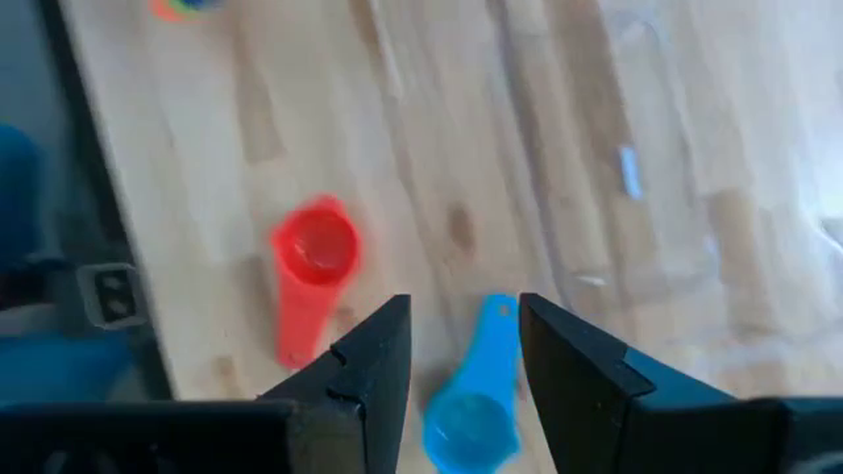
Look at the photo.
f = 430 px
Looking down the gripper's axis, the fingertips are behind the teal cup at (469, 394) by 15cm.
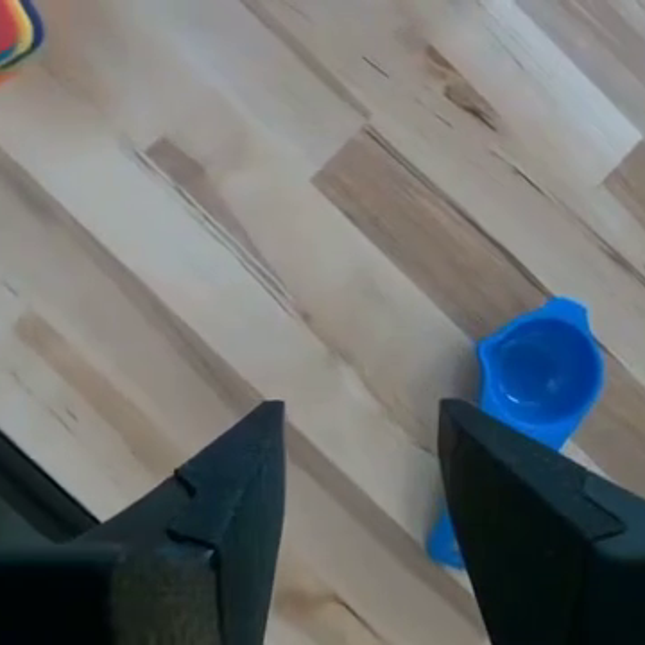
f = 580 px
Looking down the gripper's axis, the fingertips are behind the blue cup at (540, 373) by 14cm.
